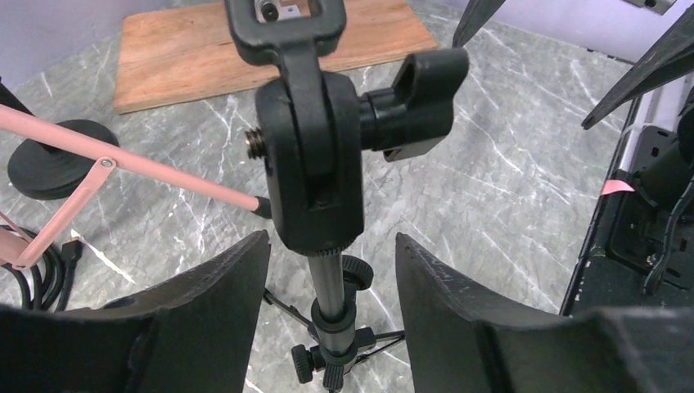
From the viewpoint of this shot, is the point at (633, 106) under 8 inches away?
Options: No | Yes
No
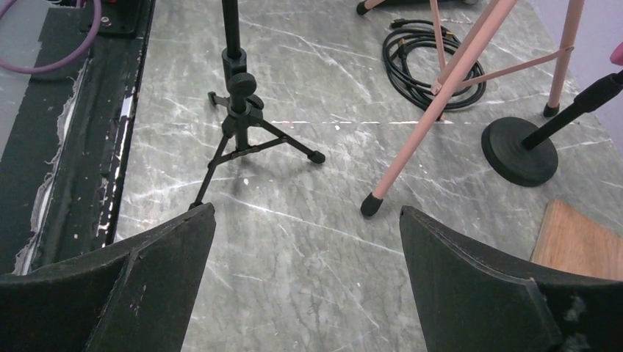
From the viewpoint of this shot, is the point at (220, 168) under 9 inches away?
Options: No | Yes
No
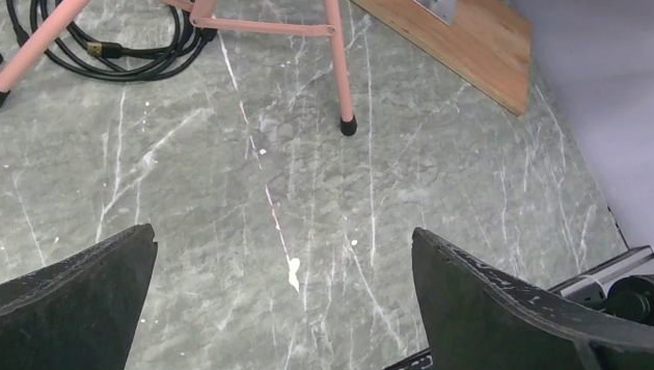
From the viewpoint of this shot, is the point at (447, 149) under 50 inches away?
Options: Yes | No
Yes
